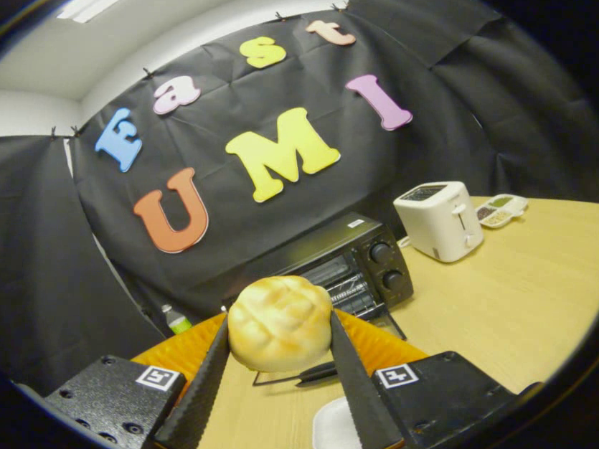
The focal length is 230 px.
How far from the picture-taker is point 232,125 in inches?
32.66

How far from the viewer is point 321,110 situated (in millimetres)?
808

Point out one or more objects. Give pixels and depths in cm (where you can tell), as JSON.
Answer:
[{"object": "pale wooden table", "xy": [519, 298]}, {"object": "bun", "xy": [281, 323], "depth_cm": 11.6}, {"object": "orange ridged plate", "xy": [181, 351], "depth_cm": 8.4}, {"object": "black toaster oven", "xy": [354, 265], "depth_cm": 37.6}, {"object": "white pop-up toaster", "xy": [440, 220], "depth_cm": 40.4}]

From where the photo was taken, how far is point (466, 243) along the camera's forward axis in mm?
398

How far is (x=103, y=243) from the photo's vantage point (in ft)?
2.50

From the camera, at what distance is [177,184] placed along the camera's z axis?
81.3cm

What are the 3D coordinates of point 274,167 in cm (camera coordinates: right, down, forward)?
(-8.6, -23.1, 80.4)

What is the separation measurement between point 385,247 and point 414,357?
297mm

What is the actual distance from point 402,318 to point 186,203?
805 millimetres

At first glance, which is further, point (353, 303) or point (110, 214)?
point (110, 214)

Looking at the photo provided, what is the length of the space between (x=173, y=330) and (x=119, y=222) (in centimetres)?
62.1

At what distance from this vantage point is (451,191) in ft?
1.32

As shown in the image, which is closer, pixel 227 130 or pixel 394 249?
pixel 394 249

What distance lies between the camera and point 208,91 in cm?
83.2

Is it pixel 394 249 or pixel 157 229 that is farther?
pixel 157 229

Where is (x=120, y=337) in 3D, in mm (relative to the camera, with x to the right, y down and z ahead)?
(-661, 491, 588)

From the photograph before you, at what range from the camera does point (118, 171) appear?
83.3 centimetres

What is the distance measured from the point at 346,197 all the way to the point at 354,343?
2.309ft
